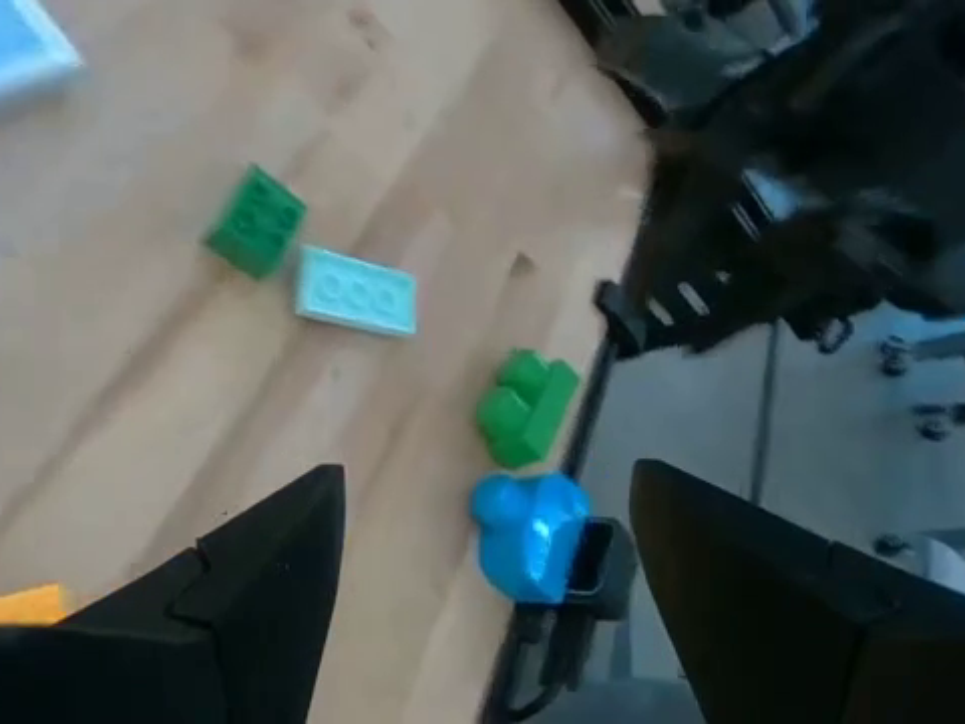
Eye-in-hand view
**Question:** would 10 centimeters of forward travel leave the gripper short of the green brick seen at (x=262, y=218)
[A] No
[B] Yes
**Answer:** [B]

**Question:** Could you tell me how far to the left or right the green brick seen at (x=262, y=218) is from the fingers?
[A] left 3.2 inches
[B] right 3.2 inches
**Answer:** [A]

